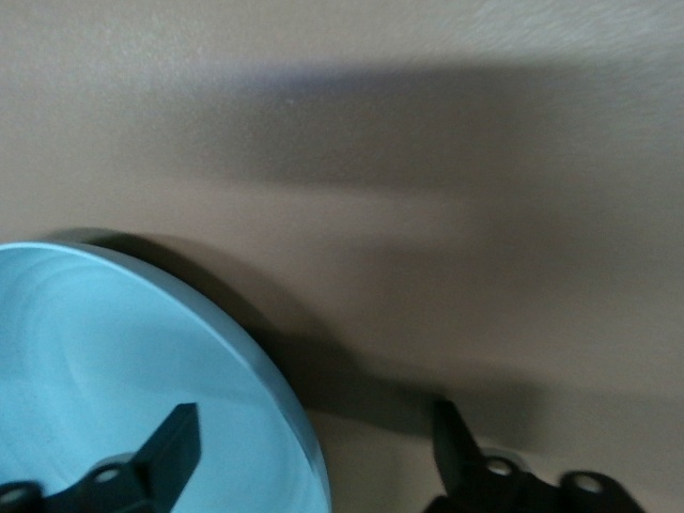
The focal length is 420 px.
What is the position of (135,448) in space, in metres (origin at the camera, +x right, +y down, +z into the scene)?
(-0.112, 0.102, 0.219)

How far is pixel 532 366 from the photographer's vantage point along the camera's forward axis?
13.9cm

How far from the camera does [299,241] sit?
14.8cm

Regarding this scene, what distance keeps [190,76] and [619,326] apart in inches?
6.25

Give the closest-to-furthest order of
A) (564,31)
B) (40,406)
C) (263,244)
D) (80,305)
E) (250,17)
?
(564,31) < (250,17) < (263,244) < (80,305) < (40,406)

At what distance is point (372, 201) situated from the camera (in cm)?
13.5

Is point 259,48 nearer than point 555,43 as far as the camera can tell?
No

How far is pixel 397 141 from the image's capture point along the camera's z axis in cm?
12.6

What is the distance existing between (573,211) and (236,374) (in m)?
0.141

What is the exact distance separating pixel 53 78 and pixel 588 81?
0.180 meters

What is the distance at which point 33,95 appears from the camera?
0.524 ft

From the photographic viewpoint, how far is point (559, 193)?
0.117 m

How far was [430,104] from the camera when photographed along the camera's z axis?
0.119m

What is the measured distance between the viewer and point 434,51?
0.114 metres

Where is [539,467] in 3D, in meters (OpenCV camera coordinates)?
(0.072, 0.078, 0.152)

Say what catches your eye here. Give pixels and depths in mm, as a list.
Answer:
- blue plate (108, 352): 198 mm

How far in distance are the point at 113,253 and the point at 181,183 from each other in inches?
1.49

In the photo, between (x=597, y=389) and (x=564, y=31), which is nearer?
(x=564, y=31)
